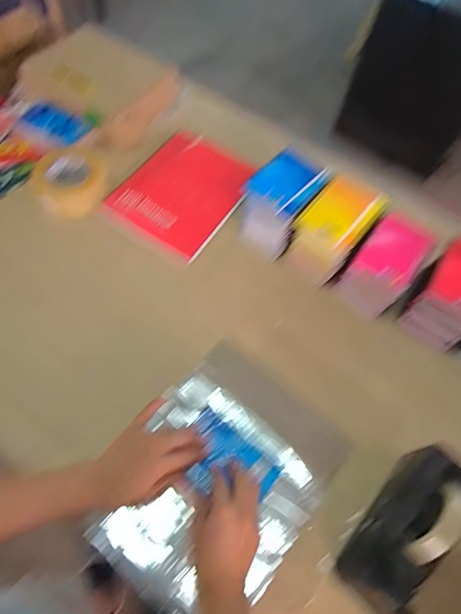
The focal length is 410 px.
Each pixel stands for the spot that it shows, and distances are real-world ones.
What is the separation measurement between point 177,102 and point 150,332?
0.544 meters

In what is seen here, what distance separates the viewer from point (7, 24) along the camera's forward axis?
0.926 metres

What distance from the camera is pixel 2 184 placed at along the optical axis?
813 mm

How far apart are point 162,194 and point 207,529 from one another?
1.960ft

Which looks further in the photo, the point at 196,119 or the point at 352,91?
the point at 352,91

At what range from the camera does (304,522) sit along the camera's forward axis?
566 millimetres

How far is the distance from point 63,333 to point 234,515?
0.428 m

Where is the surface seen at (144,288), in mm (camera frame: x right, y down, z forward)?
(-157, -35, 735)

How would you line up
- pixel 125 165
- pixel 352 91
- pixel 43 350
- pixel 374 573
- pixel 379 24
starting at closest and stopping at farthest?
pixel 374 573 < pixel 43 350 < pixel 125 165 < pixel 379 24 < pixel 352 91

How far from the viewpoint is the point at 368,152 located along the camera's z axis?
241.7cm

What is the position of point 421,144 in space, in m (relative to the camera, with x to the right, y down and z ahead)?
(1.078, -0.921, 2.276)

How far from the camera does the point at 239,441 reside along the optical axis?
0.564m

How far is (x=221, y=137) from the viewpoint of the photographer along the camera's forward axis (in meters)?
0.995

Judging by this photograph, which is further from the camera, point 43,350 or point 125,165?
point 125,165

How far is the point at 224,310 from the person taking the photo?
79.8cm

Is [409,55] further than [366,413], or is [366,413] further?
[409,55]

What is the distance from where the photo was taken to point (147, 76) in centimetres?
92.9

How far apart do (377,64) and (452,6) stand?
0.378 meters

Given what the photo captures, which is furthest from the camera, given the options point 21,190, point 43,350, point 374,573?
point 21,190

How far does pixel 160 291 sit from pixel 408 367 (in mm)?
488

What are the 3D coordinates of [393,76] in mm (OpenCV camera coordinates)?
(865, -1230, 2129)

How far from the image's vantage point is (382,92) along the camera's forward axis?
2.199 m

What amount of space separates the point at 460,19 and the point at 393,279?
2005mm
